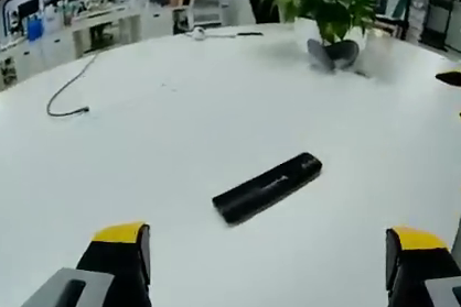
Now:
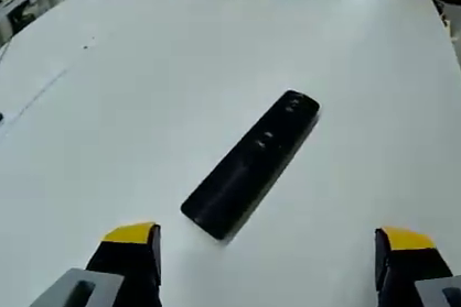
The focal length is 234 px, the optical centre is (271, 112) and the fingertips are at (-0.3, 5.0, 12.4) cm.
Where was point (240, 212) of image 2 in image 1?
[248, 212]
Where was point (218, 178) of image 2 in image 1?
[241, 190]
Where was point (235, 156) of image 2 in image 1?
[256, 181]
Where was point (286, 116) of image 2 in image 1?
[299, 169]
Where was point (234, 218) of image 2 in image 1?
[243, 214]
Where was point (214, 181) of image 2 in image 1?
[237, 190]
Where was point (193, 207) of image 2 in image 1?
[220, 201]
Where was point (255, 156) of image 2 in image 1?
[269, 185]
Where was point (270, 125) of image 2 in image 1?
[286, 171]
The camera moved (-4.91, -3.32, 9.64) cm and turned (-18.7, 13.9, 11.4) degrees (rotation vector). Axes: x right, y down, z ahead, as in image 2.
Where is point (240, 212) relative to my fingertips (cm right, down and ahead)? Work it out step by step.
In image 1: (248, 212)
Lens distortion: small
Corrected for the turn = (248, 212) rotated by (18.7, -13.9, -11.4) degrees = (205, 141)
Shift in y = 141 − 212 = -71 px
Pixels from centre = 141 − 112 = 29 px
Depth = (focal length × move down − pixels from centre × move ahead) ÷ shift = (234 × (-3.32) − 29 × 9.64) ÷ (-71) = (-776.88 − 279.56) ÷ (-71) = -1056.44 ÷ (-71) = 14.9 cm
Right of the camera ≈ -2.1 cm
Down from the camera ≈ 6.9 cm
From the fingertips = (right, down, depth) − fingertips = (-2.1, 6.9, 14.9) − (-0.3, 5.0, 12.4) = (-1.8, 1.9, 2.5) cm
Between the fingers? no
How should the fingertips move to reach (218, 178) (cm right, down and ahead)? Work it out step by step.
In image 1: (241, 190)
Lens distortion: small
Corrected for the turn = (241, 190) rotated by (18.7, -13.9, -11.4) degrees = (193, 123)
Shift in y = 123 − 178 = -55 px
Pixels from centre = 123 − 112 = 11 px
Depth = (focal length × move down − pixels from centre × move ahead) ÷ shift = (234 × (-3.32) − 11 × 9.64) ÷ (-55) = (-776.88 − 106.04) ÷ (-55) = -882.92 ÷ (-55) = 16.1 cm
Right of the camera ≈ -3.8 cm
Down from the camera ≈ 4.8 cm
From the fingertips = (right, down, depth) − fingertips = (-3.8, 4.8, 16.1) − (-0.3, 5.0, 12.4) = (-3.5, -0.2, 3.7) cm
Between the fingers? no
